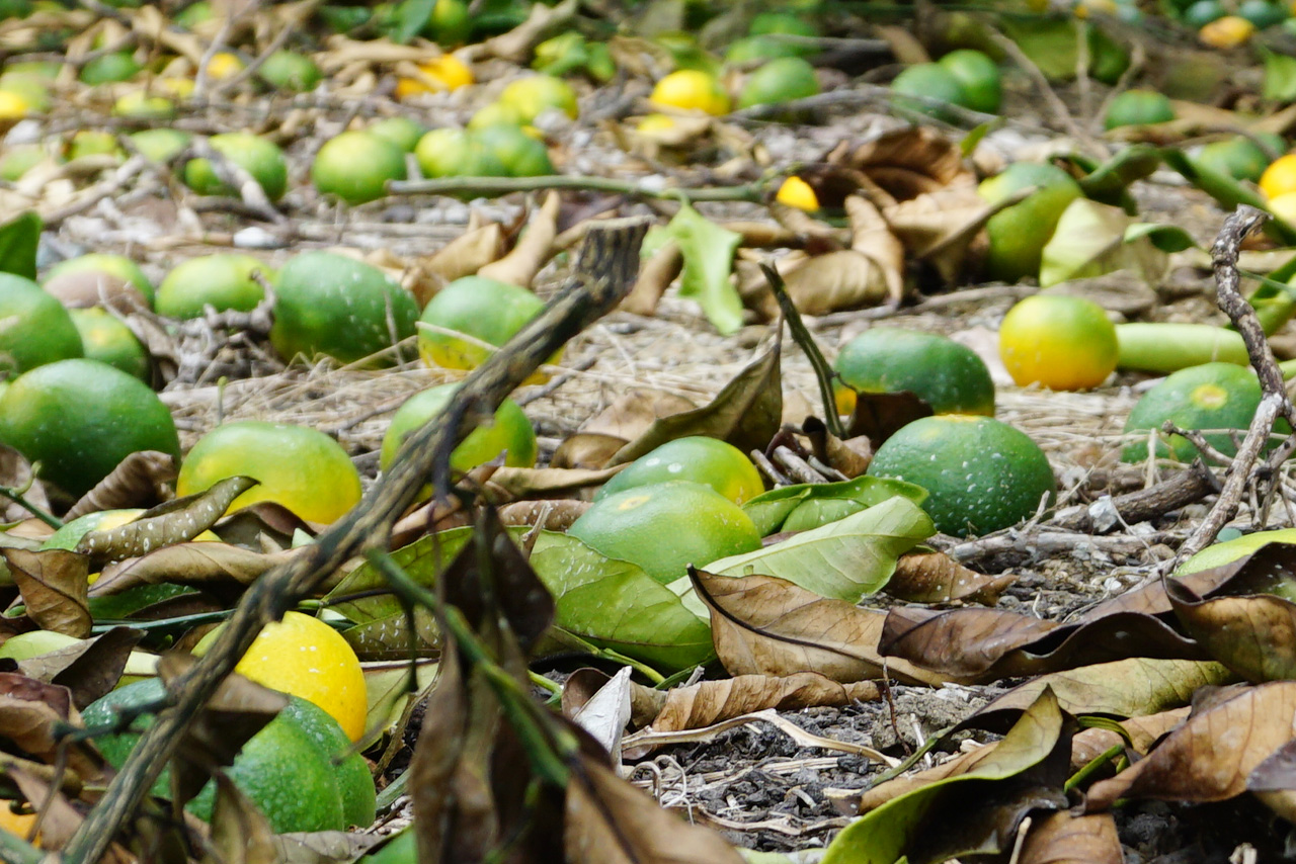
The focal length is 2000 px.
depth to the green citrus fruit located at column 253, row 771 (mm) = 506
true distance the curled dry leaf located at column 795, row 632 to the green leaf located at column 833, row 554 (mm) = 59
3D distance between the yellow citrus fruit located at column 666, row 527 and the green citrus fruit located at column 253, row 771 (mm) = 213
depth reading for the yellow citrus fruit located at column 666, row 527 (mm) = 683
the green leaf located at column 833, row 554 camera distance (mm) = 676
the surface at column 313, row 502 range from camera (mm) = 769
the curled dry leaf located at column 795, row 632 depth from viewpoint (mm) = 624
